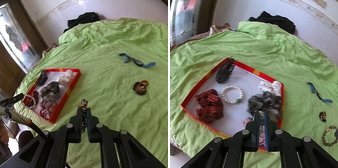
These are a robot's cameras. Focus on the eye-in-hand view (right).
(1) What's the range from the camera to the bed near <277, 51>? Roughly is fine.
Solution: About 59 cm.
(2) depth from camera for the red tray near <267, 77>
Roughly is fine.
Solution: About 36 cm.
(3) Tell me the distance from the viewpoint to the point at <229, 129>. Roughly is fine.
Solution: About 20 cm.
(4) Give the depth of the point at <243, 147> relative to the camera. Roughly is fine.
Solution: About 6 cm.
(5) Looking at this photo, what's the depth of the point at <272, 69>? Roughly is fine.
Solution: About 45 cm.
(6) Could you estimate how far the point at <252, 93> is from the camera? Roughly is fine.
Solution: About 30 cm.
